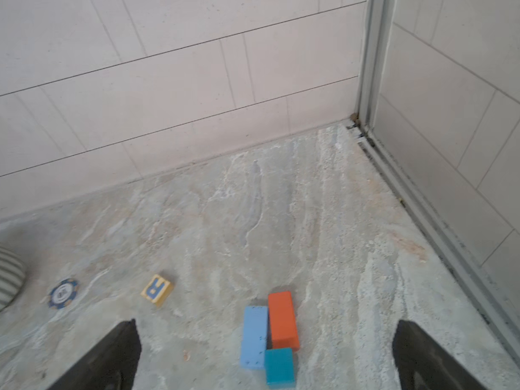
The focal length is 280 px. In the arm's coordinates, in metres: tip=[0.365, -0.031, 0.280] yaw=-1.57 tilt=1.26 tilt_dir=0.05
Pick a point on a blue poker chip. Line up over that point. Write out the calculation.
Blue poker chip: pixel (62, 295)
Spot straight below the gripper: below the image
Error right in the image ~ -0.331 m
Error up in the image ~ 0.149 m
Image right, in the arm's axes = (cos(yaw), sin(yaw)) = (cos(-1.57), sin(-1.57)) = (0.001, -1.000)
Image up, in the arm's axes = (-sin(yaw), cos(yaw)) = (1.000, 0.001)
Move = error right * image right + error up * image up = -0.331 * (0.001, -1.000) + 0.149 * (1.000, 0.001) = (0.149, 0.331) m
New position = tip + move = (0.365, -0.031) + (0.149, 0.331) = (0.514, 0.300) m
Distance to move = sqrt(0.149**2 + 0.331**2) = 0.363 m
Lined up to begin with (within 0.02 m)? 0.363 >= 0.02, so no
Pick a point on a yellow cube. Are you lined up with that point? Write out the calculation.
Yellow cube: pixel (158, 288)
Spot straight below the gripper: below the image
Error right in the image ~ -0.181 m
Error up in the image ~ 0.144 m
Image right, in the arm's axes = (cos(yaw), sin(yaw)) = (cos(-1.57), sin(-1.57)) = (0.001, -1.000)
Image up, in the arm's axes = (-sin(yaw), cos(yaw)) = (1.000, 0.001)
Move = error right * image right + error up * image up = -0.181 * (0.001, -1.000) + 0.144 * (1.000, 0.001) = (0.144, 0.181) m
New position = tip + move = (0.365, -0.031) + (0.144, 0.181) = (0.509, 0.150) m
Distance to move = sqrt(0.144**2 + 0.181**2) = 0.231 m
Lined up (within 0.02 m)? 0.231 >= 0.02, so no
